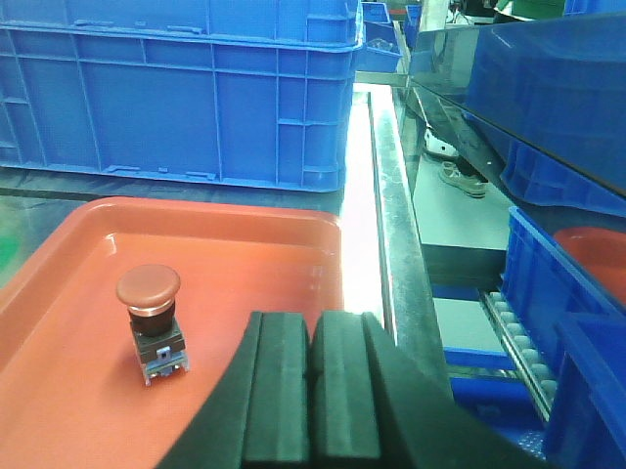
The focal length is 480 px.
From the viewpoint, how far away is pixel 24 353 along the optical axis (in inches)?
13.51

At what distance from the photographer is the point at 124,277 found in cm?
30.1

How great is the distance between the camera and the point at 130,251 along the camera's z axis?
0.45 metres

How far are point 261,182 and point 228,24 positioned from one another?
16.7 centimetres

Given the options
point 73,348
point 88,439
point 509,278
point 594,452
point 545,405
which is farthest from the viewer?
point 509,278

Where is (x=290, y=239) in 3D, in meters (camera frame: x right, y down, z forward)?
(-0.021, 0.019, 0.456)

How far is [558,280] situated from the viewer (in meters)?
0.68

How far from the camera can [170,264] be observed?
1.419 feet

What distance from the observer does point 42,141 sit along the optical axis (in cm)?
54.2

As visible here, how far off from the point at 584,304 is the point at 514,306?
216mm

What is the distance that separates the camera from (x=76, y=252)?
425mm

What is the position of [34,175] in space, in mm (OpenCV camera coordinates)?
(-319, -51, 560)

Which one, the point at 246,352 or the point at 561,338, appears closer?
the point at 246,352

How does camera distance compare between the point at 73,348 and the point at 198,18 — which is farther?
the point at 198,18

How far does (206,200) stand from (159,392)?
0.25m

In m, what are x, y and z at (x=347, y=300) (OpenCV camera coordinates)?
(0.027, 0.061, 0.362)

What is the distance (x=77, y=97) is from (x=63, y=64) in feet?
0.11

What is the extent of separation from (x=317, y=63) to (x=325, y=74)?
1.3 centimetres

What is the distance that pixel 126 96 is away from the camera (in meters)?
0.51

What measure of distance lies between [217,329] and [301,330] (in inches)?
11.16

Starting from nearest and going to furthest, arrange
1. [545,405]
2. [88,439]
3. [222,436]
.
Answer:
[222,436] < [88,439] < [545,405]

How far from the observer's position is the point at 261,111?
0.50m

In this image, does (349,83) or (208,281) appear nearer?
(208,281)
